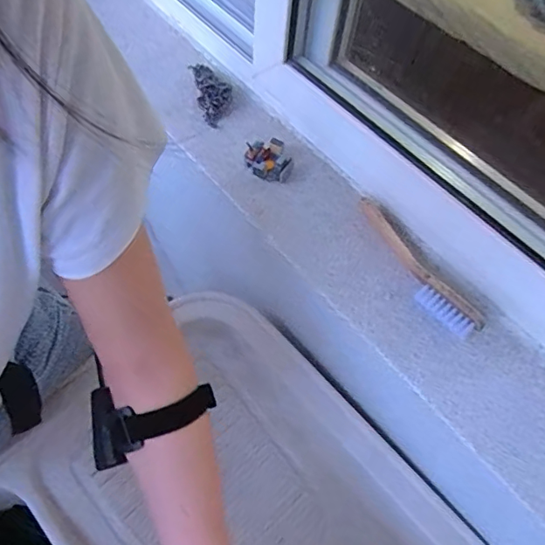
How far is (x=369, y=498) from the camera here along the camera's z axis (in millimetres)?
628

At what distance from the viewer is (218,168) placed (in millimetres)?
667

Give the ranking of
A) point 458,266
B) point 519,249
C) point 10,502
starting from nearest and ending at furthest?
point 519,249 → point 458,266 → point 10,502

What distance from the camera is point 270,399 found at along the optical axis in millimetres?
688

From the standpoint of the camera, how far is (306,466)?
0.683m

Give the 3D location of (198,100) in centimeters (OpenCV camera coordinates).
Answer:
(-10.5, -24.4, 71.6)

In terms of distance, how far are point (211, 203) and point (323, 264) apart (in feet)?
0.626

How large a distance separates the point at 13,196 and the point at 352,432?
50.2 centimetres

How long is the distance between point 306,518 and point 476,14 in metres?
1.514

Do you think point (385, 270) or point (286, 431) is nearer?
point (385, 270)

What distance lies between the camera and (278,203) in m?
0.646

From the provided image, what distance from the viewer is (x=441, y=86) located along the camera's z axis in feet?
5.397

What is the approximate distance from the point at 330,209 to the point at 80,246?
1.288 feet

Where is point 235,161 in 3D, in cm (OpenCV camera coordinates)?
(-4.9, -14.8, 67.2)

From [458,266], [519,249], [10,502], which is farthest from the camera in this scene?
[10,502]

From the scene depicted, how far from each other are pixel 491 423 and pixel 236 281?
38.6 cm

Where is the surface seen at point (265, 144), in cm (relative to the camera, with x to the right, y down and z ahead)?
(-0.9, -16.9, 66.6)

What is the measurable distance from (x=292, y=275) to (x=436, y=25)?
4.590 feet

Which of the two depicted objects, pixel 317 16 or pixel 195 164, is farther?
pixel 195 164

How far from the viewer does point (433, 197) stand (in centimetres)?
55.0

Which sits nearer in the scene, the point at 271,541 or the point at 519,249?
the point at 519,249

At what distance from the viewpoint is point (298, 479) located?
2.240 feet

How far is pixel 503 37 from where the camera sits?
1494 mm
